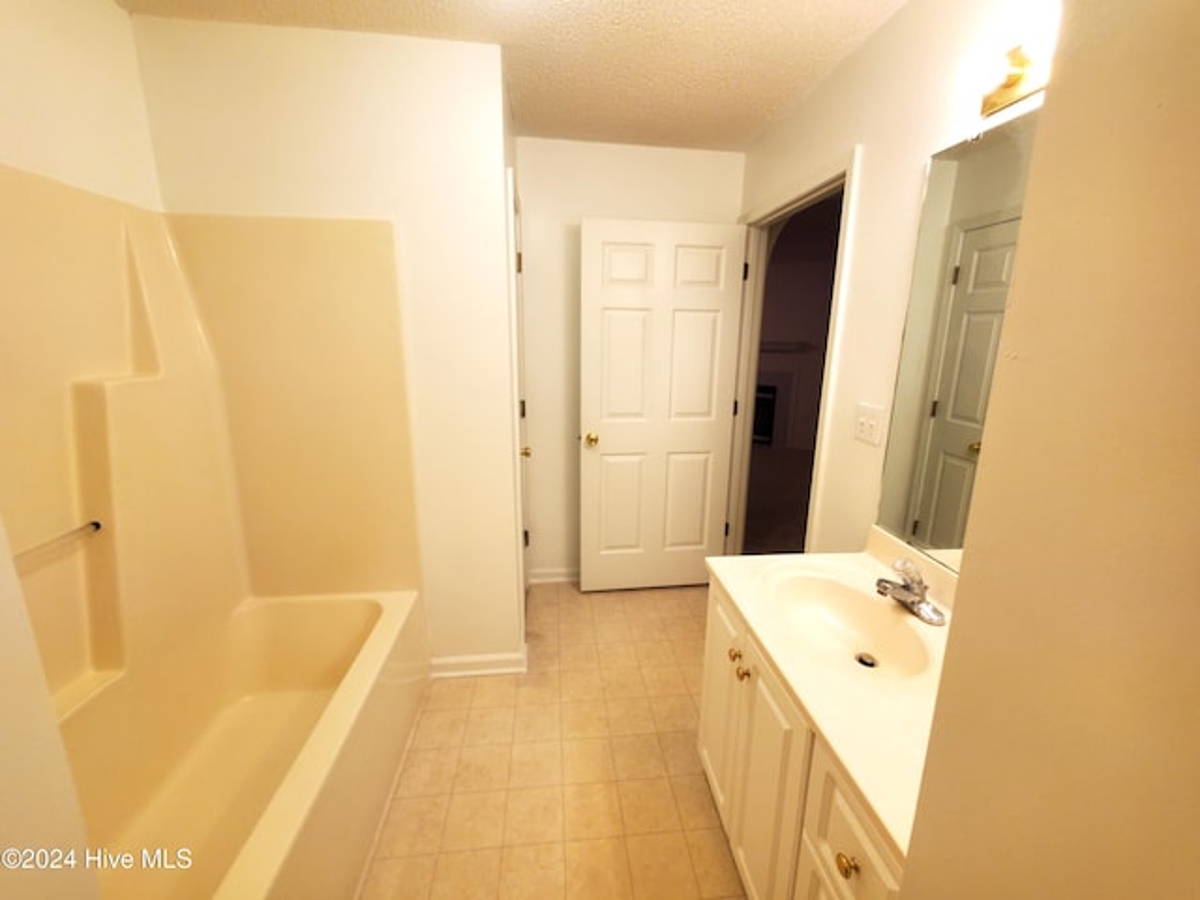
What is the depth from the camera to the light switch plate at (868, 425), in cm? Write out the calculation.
Edge pixels: (870, 404), (870, 445)
Actual size across the view ~ 13.1 cm
Size in pixels = 445 - 404 = 41 px
Focal length ~ 470 px
Distance = focal length * actual size / size in pixels = 470 * 13.1 / 41 = 150.2 cm
